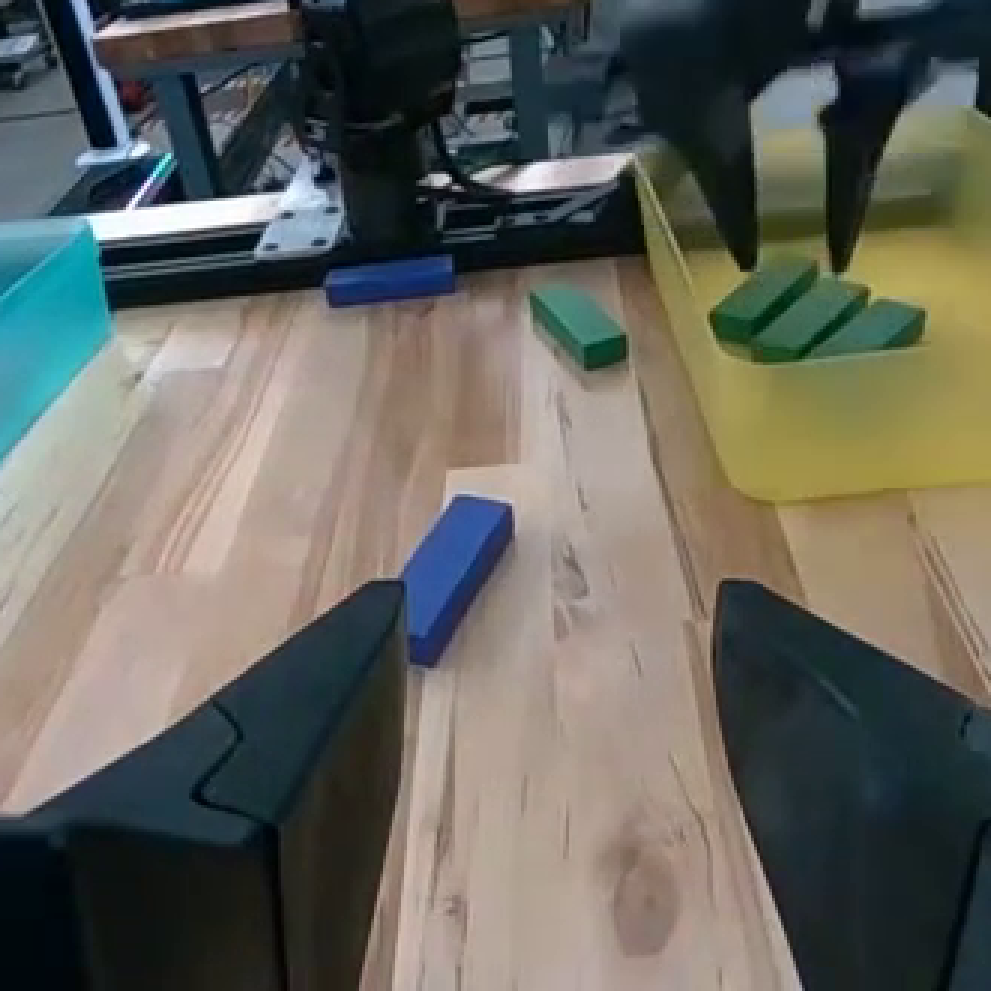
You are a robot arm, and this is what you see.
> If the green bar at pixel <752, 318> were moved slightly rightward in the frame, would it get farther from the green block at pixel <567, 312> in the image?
yes
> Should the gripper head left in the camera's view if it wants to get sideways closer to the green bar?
no
